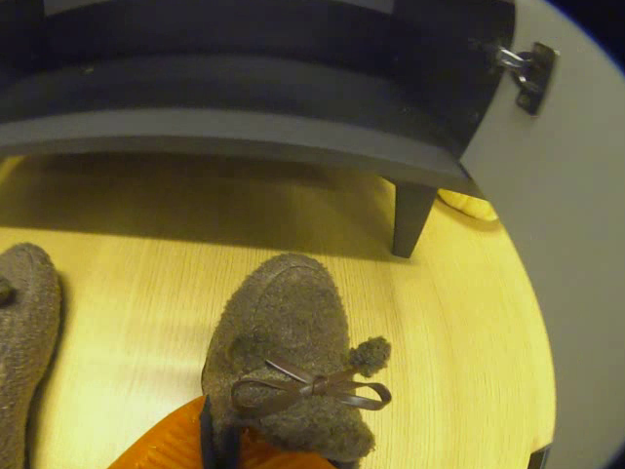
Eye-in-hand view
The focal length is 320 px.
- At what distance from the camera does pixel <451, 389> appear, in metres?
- Pixel <451, 389> sits about 0.216 m away.
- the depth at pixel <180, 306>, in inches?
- It's about 8.2 in away.
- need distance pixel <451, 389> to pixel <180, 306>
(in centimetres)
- Looks like 23.9 cm.
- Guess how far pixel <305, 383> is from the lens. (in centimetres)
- It's 11.0 cm away.
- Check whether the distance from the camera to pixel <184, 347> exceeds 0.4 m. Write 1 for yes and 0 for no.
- 0
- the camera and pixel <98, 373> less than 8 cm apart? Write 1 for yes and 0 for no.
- 0
